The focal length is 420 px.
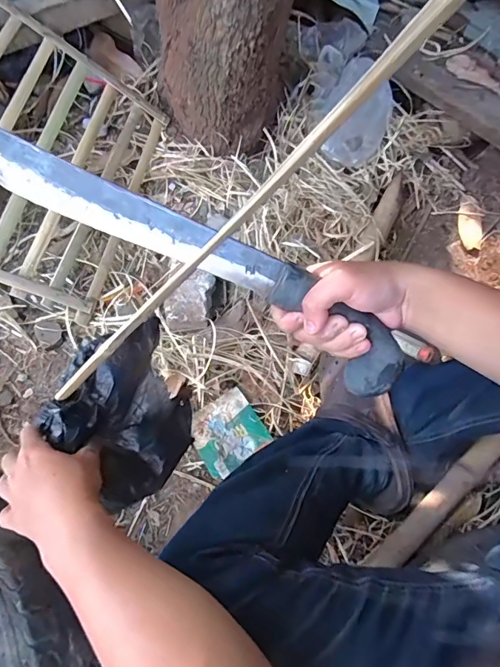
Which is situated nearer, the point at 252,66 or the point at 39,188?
the point at 39,188

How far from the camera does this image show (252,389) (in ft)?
2.475

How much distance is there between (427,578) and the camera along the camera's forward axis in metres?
0.452

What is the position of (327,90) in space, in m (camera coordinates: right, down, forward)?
(0.174, -0.546, 0.929)

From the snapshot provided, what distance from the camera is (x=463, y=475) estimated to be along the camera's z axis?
26.95 inches

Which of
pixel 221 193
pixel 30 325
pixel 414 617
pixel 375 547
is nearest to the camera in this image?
pixel 414 617

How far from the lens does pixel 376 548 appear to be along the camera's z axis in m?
0.667

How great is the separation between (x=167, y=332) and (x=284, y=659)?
513 mm

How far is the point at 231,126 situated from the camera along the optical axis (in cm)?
82.6

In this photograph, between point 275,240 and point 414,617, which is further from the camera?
point 275,240

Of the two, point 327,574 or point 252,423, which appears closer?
point 327,574

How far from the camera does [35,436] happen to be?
39.5 centimetres

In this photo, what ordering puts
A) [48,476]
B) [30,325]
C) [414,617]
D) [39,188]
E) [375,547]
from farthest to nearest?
1. [30,325]
2. [375,547]
3. [414,617]
4. [48,476]
5. [39,188]

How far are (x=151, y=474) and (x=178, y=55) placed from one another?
71.4 centimetres

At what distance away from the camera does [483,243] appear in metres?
0.909

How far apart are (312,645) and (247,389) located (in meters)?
0.432

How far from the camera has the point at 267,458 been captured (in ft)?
1.856

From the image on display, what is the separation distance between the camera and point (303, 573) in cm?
39.6

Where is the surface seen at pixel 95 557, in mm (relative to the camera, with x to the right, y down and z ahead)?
(-109, 156, 297)

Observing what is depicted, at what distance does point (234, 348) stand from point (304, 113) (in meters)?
0.559

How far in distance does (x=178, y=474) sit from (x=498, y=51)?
111.2 cm

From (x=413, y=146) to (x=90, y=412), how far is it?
34.75 inches

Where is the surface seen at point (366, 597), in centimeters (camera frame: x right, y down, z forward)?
(10.5, 23.9, 39.9)
